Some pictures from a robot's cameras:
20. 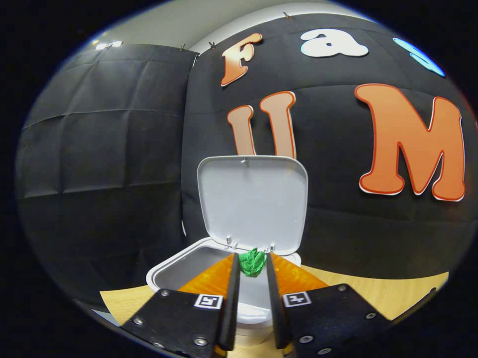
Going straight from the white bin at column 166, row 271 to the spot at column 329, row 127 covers 488 mm.
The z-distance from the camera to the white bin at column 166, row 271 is 196 mm.
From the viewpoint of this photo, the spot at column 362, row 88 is 232 mm away.
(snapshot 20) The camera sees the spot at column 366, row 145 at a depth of 271 mm.
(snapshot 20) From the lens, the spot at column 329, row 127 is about 331 mm away.
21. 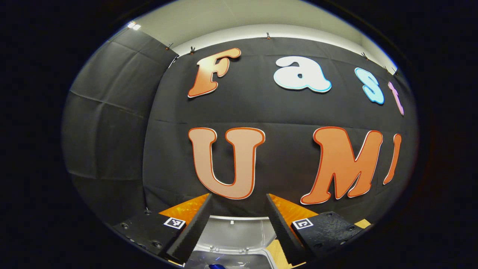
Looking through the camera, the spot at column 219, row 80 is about 526 mm away.
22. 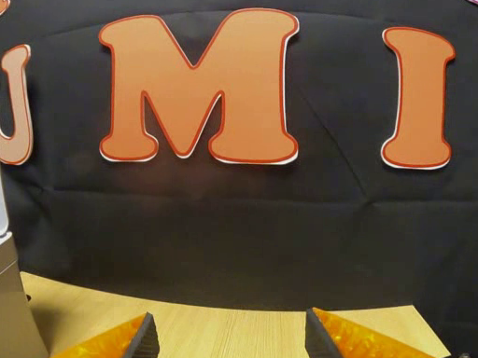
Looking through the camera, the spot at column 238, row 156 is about 480 mm away.
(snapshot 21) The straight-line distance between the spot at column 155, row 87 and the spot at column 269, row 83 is 705 mm.
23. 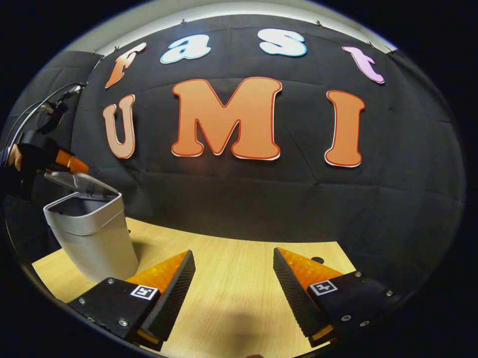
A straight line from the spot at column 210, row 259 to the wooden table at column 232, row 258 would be 74 mm long.
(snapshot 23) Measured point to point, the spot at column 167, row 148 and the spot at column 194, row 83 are 272 mm apart.
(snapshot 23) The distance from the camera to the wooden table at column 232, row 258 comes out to 472 mm.
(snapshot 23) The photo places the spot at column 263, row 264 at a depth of 444 mm.
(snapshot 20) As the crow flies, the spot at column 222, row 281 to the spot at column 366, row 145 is 395 mm.
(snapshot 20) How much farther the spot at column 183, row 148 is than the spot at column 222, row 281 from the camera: 655 mm.
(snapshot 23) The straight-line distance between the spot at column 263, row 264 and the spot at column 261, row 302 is 167 mm.
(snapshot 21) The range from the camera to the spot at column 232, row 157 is 449 mm.
